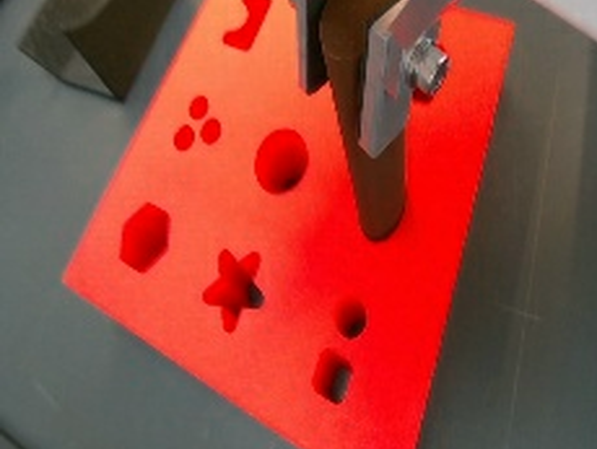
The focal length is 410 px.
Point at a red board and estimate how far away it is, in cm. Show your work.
Position in the image: (232, 245)
Edge pixels: (112, 181), (458, 265)
Apparent span = √((458 − 112)² + (265 − 181)²) = 356 px
Physical span ≈ 23.0 cm
Distance = focal length × physical span ÷ apparent span = 410 × 23.0 ÷ 356 = 26.5 cm
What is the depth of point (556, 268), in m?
0.256
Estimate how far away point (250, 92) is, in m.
0.285
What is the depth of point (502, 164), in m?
0.286
